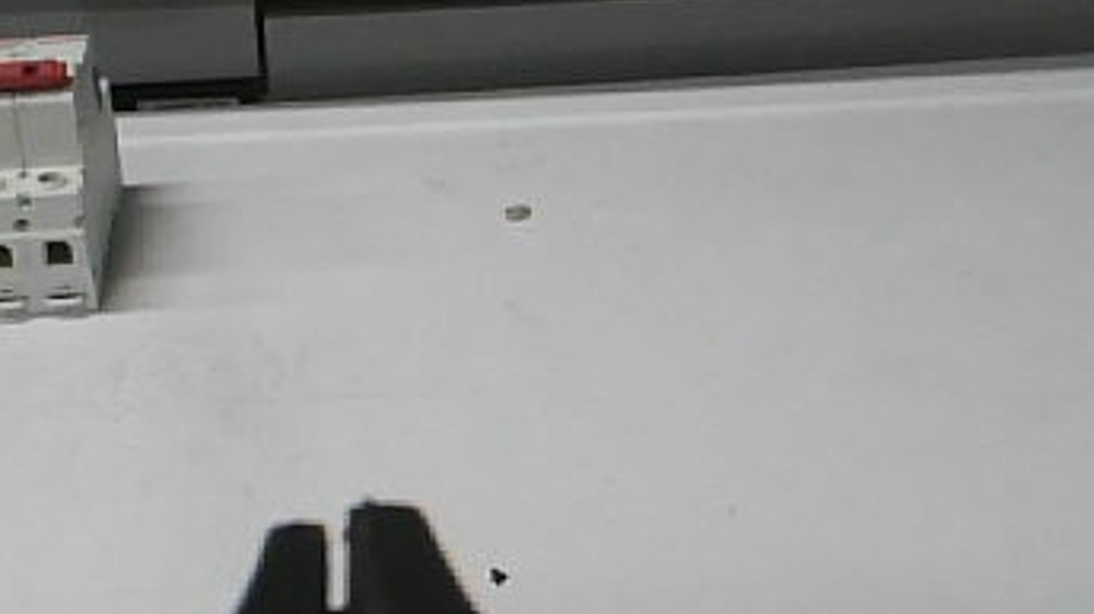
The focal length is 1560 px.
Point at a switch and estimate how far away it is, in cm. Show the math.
Location: (36, 179)
Edges: (33, 36), (42, 316)
Size in pixels = sqrt((42 - 33)^2 + (316 - 36)^2) = 280 px
Actual size ≈ 8.4 cm
Depth = focal length * actual size / size in pixels = 1560 * 8.4 / 280 = 46.8 cm
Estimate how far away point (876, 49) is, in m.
0.575
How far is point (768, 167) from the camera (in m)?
0.520
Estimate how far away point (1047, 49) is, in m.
0.576
